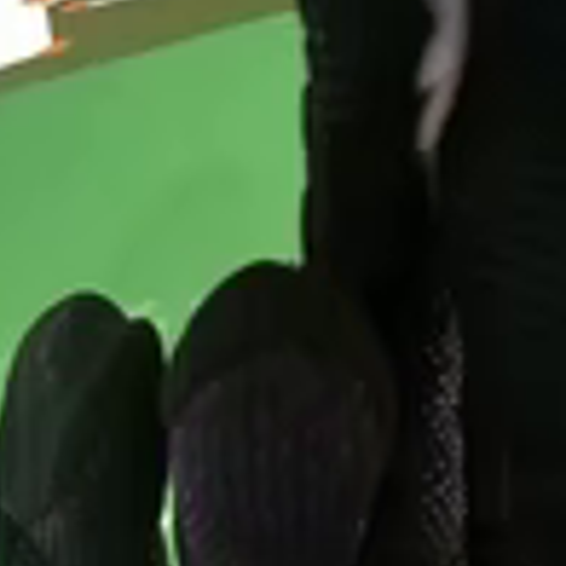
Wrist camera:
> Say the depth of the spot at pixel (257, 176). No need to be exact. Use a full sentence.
The camera is separated from the spot at pixel (257, 176) by 48 in.
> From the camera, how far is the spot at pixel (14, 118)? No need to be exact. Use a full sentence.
The estimated depth of the spot at pixel (14, 118) from the camera is 44 in.
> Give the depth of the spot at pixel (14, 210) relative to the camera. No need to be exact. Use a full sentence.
The scene depth at the spot at pixel (14, 210) is 44 in.
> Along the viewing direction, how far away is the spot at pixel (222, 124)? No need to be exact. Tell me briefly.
The spot at pixel (222, 124) sits 47 in from the camera.
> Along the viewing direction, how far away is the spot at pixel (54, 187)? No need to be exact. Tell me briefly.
The depth of the spot at pixel (54, 187) is 45 in.
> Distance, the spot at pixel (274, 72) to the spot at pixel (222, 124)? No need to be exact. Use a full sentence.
The spot at pixel (274, 72) and the spot at pixel (222, 124) are 4 in apart.
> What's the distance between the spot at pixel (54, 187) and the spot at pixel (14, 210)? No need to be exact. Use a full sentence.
The vector from the spot at pixel (54, 187) to the spot at pixel (14, 210) has a length of 3 in.
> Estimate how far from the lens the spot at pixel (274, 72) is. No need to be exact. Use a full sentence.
The image puts the spot at pixel (274, 72) at a depth of 48 in.
